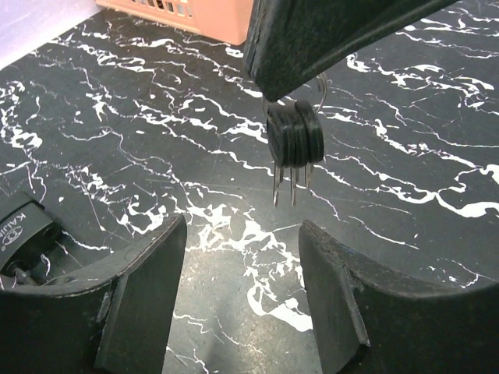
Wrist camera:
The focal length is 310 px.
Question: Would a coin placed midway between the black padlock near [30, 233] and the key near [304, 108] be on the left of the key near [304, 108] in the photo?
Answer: yes

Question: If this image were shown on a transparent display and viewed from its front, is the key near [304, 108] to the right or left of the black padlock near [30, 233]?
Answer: right

